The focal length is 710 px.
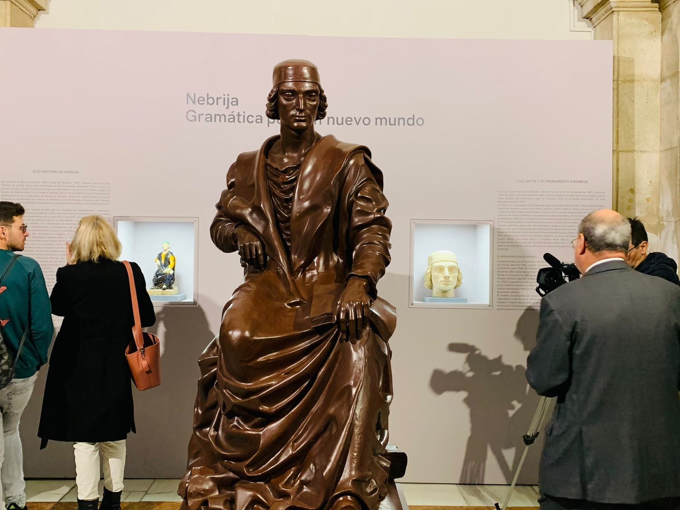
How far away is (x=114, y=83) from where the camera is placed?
5.13 meters

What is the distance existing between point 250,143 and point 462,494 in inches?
115

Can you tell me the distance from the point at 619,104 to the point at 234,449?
14.2ft

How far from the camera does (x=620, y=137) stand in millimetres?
5628

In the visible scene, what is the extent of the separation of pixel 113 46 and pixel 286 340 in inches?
127

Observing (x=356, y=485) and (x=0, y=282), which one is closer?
(x=356, y=485)

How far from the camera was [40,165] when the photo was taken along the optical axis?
5.11 meters

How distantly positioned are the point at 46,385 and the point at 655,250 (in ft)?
14.8

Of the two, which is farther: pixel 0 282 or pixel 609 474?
pixel 0 282

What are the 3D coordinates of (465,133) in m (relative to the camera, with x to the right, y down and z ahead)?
(0.92, -0.89, 5.24)

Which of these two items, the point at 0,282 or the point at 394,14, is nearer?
the point at 0,282

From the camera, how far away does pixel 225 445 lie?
281cm

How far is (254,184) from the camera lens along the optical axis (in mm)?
3308

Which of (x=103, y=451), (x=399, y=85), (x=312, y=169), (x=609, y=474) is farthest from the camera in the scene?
(x=399, y=85)

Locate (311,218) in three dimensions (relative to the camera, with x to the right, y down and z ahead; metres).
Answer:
(-0.13, -0.16, 3.20)

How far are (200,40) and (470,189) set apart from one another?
224 centimetres

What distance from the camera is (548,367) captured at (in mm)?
2696

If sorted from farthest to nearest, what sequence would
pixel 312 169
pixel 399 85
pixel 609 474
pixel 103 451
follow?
pixel 399 85 → pixel 103 451 → pixel 312 169 → pixel 609 474

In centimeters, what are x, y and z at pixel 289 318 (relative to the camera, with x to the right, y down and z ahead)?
(-21, 27, 298)

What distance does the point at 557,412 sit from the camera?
9.11 feet

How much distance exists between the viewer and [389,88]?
520cm

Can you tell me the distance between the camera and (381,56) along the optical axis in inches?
204

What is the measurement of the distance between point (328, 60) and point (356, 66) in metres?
0.21
